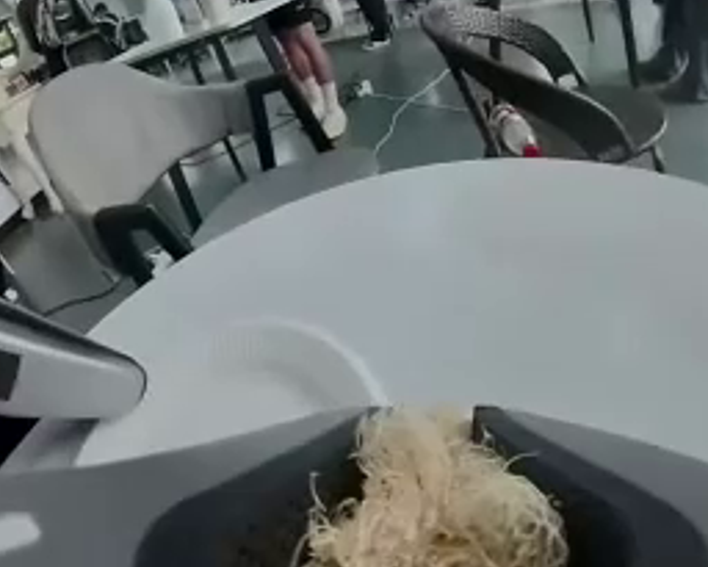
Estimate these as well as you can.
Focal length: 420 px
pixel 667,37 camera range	1333 mm
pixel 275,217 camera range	300 mm
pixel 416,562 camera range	85 mm
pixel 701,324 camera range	144 mm
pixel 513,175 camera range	253 mm
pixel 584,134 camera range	610 mm
